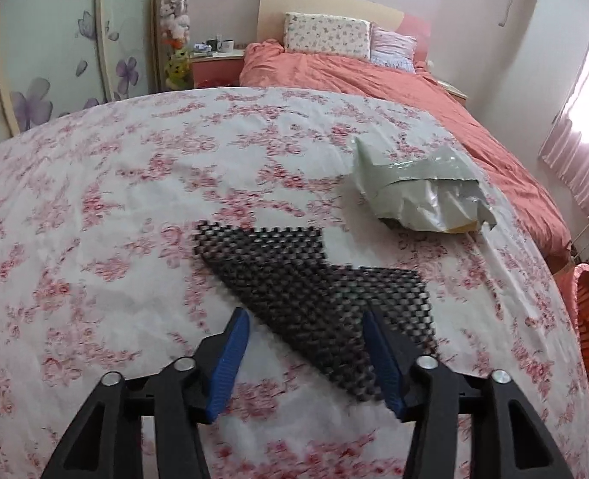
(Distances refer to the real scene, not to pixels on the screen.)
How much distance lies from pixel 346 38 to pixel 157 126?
2.048 m

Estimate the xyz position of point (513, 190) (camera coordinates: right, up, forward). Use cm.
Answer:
(86.9, 20.7, 77.3)

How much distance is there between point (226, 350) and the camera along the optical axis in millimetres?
89

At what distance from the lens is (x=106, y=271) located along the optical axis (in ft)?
0.444

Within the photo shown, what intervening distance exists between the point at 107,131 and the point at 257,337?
31.0 cm

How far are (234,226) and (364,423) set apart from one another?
138mm

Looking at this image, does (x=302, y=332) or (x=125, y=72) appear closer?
(x=302, y=332)

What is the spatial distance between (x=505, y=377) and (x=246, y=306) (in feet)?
0.404

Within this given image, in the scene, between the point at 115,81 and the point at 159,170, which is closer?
the point at 159,170

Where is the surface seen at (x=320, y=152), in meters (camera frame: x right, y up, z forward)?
(0.024, 0.082, 0.236)

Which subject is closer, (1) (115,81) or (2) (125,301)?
(2) (125,301)

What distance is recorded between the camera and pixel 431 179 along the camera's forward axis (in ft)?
0.538

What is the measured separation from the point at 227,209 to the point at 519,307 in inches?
9.41

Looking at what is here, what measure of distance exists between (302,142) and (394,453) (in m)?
0.254

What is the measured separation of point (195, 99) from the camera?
305 millimetres

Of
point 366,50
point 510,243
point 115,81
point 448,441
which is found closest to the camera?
point 448,441

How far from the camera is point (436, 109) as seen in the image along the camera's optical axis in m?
1.237

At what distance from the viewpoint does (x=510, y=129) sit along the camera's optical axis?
1983 mm

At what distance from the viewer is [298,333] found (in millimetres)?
124

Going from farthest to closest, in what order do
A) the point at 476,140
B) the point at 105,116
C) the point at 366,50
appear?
the point at 366,50, the point at 476,140, the point at 105,116

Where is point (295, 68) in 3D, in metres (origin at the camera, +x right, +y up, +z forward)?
(-0.003, 1.009, 1.325)

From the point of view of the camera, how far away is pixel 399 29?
1.634 m

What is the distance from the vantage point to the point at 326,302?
0.452 feet
